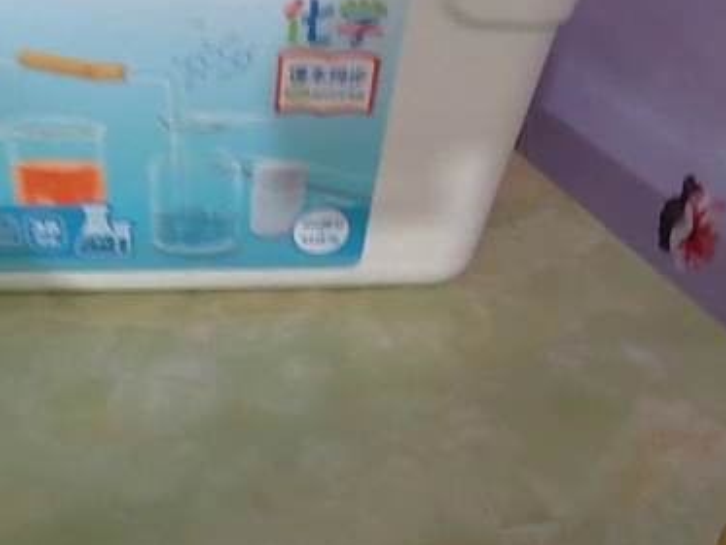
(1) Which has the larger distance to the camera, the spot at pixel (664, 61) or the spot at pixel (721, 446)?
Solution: the spot at pixel (664, 61)
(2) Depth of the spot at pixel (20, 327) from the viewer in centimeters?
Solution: 23.9 cm
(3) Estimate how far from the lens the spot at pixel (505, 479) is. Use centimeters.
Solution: 21.7 cm
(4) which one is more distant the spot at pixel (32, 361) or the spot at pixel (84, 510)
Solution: the spot at pixel (32, 361)
